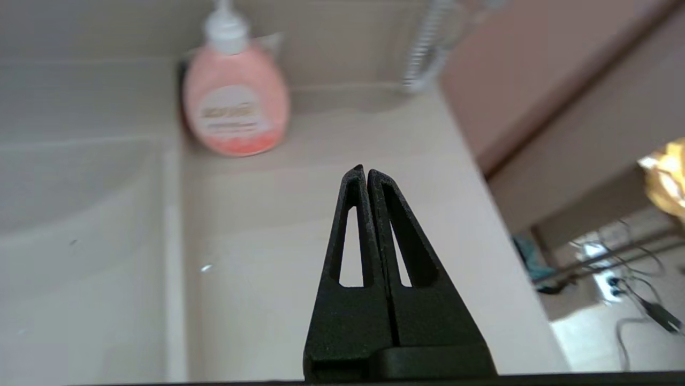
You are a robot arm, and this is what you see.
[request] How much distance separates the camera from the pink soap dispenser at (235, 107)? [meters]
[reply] Looks like 0.337 meters.
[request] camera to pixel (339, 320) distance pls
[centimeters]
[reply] Looks like 7.3 centimeters.
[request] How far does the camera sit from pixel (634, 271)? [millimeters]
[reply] Its depth is about 1468 millimeters.
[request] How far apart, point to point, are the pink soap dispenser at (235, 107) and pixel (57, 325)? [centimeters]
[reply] I get 27.7 centimeters.
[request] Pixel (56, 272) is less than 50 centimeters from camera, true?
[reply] yes
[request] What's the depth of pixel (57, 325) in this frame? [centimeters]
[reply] Depth: 33.4 centimeters.
